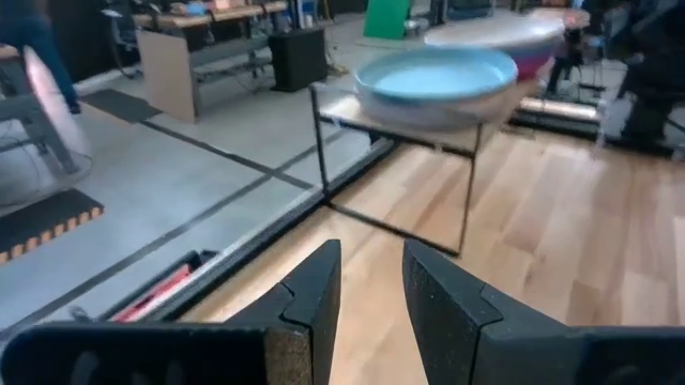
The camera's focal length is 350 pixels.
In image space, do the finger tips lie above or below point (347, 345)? above
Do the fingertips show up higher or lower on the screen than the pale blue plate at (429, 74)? lower
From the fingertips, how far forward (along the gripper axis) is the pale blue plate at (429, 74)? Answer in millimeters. 377
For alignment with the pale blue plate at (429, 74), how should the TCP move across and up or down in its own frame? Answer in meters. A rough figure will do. 0.10 right; 0.05 up
